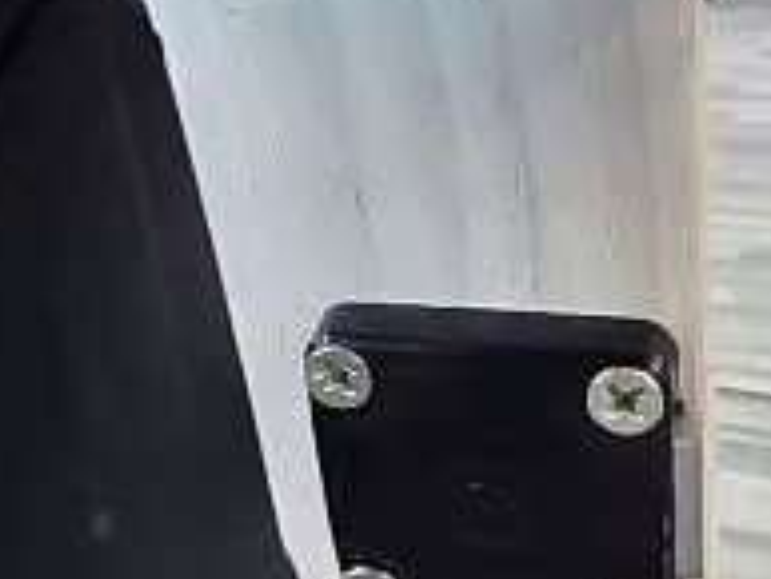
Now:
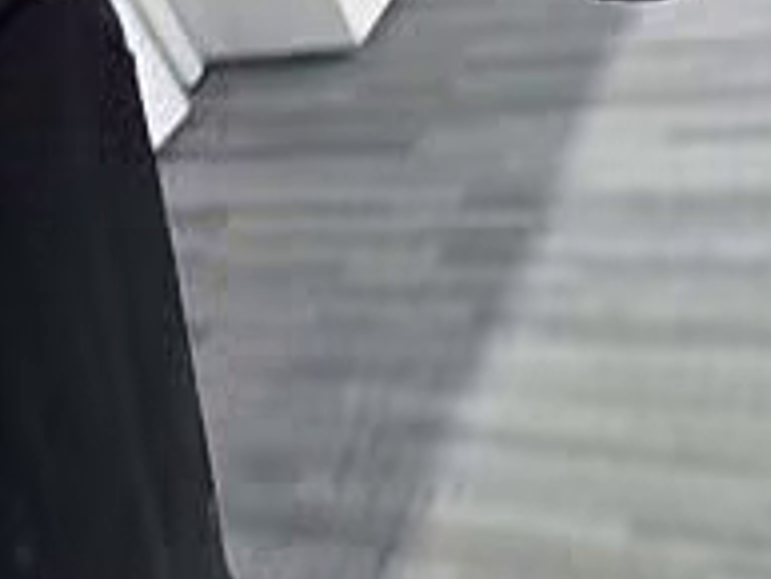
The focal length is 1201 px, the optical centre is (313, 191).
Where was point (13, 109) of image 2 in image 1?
on the gripper
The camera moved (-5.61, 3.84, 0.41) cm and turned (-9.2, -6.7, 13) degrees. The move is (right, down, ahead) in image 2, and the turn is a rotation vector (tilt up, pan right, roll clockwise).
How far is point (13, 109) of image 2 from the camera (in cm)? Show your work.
Same point in image 1: it moves with the camera, so can't triangulate
Depth ≈ 5.8 cm
